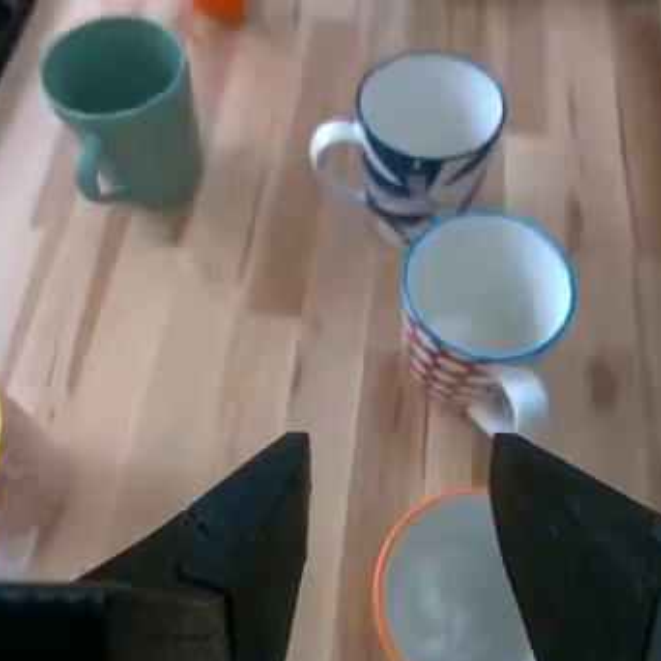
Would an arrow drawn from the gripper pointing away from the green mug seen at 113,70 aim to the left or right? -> right
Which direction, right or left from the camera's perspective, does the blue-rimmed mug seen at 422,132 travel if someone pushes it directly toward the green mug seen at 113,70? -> left
